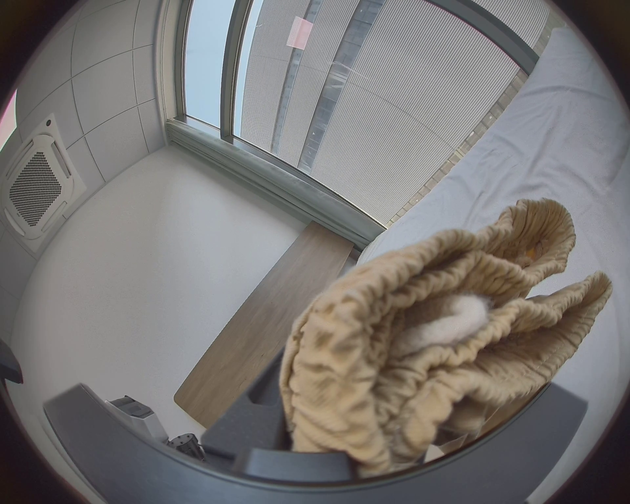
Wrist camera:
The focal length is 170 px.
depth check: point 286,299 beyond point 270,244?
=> nope
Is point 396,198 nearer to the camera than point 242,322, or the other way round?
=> point 242,322
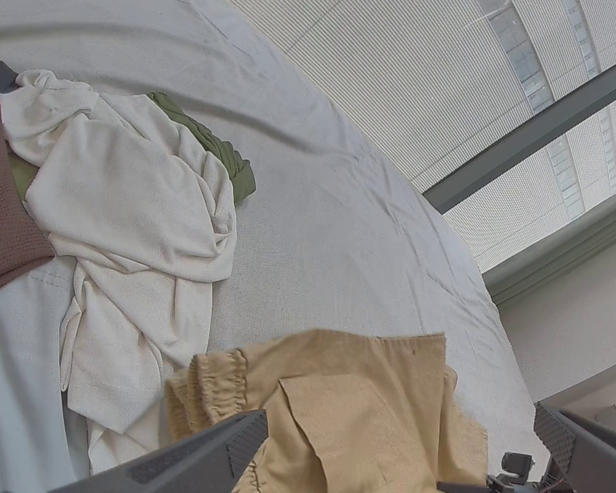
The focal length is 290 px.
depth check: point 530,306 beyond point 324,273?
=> yep
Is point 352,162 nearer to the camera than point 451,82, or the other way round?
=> point 352,162
